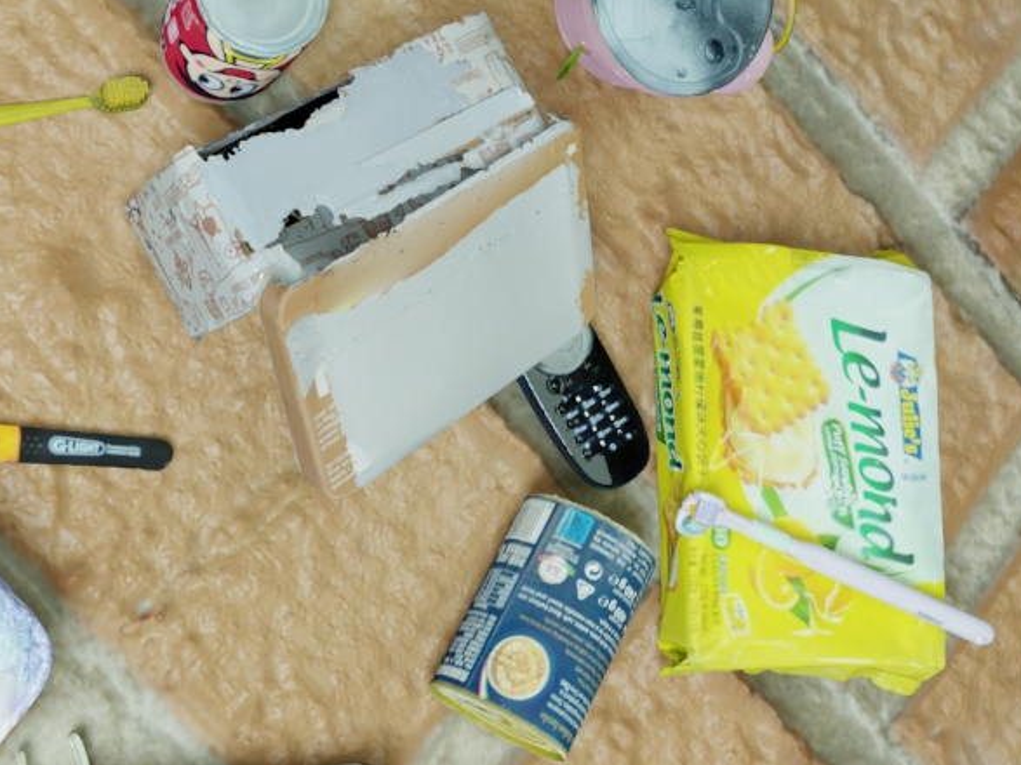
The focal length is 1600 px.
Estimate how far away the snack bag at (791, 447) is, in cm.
85.9
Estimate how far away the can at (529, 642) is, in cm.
79.0
